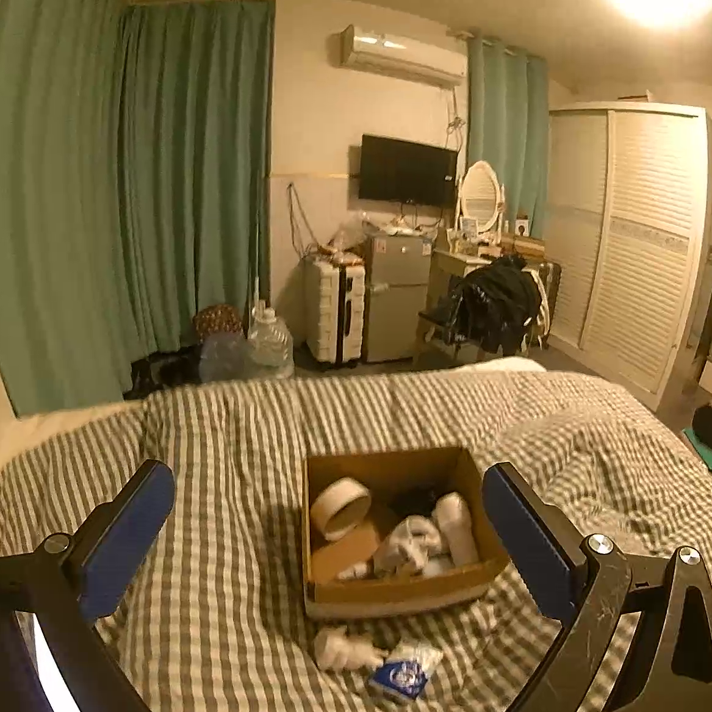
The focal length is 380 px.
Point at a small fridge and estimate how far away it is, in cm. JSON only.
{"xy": [397, 263], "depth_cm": 216.1}
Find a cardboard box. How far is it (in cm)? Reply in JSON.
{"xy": [448, 469], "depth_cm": 48.9}
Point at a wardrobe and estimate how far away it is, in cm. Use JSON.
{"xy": [611, 199], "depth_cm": 198.3}
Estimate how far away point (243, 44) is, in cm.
170.0
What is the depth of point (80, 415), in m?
0.720
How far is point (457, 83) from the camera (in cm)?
205.0
